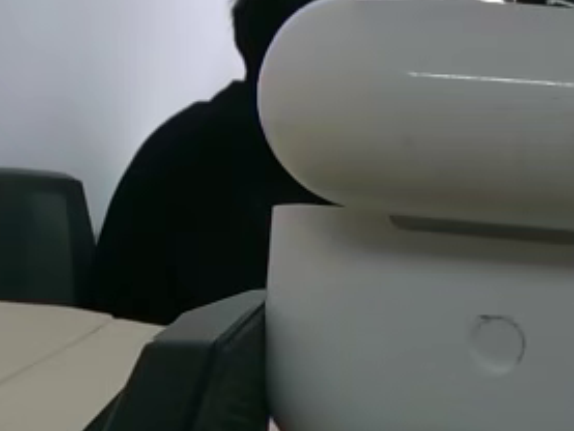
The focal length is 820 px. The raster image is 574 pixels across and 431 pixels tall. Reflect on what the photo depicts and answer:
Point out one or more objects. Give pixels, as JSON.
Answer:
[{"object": "seated person", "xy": [214, 164]}]

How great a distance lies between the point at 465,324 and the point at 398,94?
2.6 cm

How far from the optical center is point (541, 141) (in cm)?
7.5

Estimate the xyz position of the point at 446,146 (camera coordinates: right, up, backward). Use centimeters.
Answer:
(1.5, 0.7, -7.7)

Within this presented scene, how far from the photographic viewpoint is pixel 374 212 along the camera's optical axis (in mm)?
88

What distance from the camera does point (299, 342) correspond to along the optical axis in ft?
0.296

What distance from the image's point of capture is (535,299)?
0.278ft

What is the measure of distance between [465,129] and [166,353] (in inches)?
1.38

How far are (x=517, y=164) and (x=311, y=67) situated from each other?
0.072 feet

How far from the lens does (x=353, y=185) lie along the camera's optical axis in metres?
0.082

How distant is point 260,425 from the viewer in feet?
0.294

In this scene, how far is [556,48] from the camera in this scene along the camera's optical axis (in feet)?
0.248

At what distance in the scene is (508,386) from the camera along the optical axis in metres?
0.085

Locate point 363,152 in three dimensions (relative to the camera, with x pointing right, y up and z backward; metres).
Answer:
(0.007, 0.006, -0.080)
